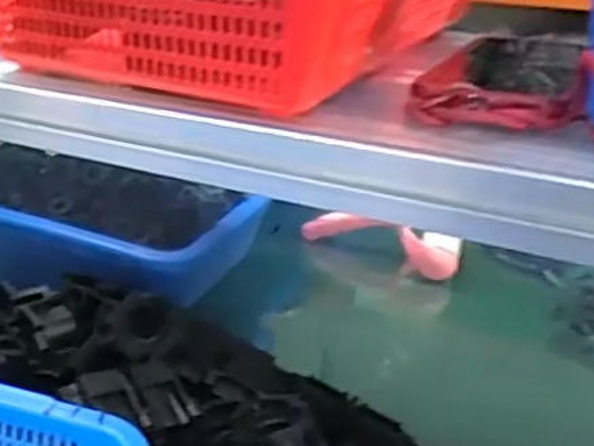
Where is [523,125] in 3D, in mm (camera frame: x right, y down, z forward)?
(112, -50, 487)

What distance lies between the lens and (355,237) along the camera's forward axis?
3.362 ft

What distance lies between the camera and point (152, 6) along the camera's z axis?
0.514 m

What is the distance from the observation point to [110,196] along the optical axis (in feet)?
2.688

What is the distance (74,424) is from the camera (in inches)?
19.51

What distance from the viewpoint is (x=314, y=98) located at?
472 millimetres

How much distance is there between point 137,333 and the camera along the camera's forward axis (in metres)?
0.603

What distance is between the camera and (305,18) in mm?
431

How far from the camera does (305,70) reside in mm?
452

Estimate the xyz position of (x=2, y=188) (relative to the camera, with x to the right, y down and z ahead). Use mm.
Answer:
(-307, -39, 803)

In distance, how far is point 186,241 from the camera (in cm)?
74.4

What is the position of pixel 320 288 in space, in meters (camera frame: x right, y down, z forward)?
(0.020, 0.083, 1.047)
